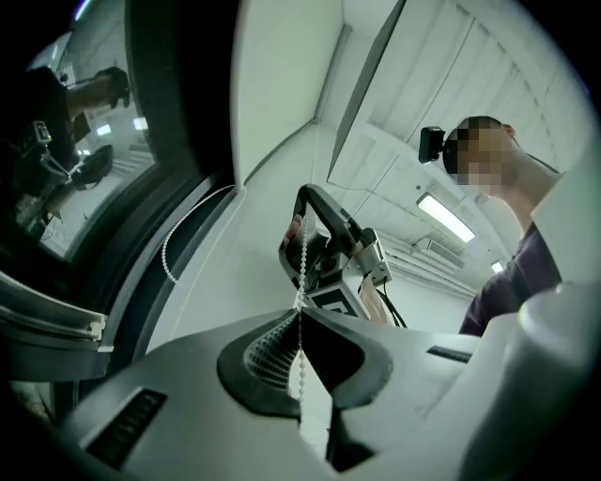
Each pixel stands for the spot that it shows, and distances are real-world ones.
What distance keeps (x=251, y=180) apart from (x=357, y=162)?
152.5 cm

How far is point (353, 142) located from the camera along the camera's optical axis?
1143mm

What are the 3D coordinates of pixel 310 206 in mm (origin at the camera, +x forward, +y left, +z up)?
(203, -14, 50)

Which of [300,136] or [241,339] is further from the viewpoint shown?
[300,136]

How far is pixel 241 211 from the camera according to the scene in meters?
0.349

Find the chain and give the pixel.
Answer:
[301,277]

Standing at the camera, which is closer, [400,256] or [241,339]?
[241,339]

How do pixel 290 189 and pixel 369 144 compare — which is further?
pixel 369 144

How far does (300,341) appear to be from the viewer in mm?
97

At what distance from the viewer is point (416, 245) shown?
2070 mm

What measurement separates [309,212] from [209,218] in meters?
0.226

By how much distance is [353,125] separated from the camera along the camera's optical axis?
3.342 feet

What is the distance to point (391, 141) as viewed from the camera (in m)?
1.030

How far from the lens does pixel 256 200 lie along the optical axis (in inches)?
14.97

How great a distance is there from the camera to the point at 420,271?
7.049ft

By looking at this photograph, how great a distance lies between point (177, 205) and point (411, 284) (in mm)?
3423

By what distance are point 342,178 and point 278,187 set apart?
152.3 centimetres

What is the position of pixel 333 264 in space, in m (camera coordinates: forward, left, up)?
(0.164, -0.039, -0.029)
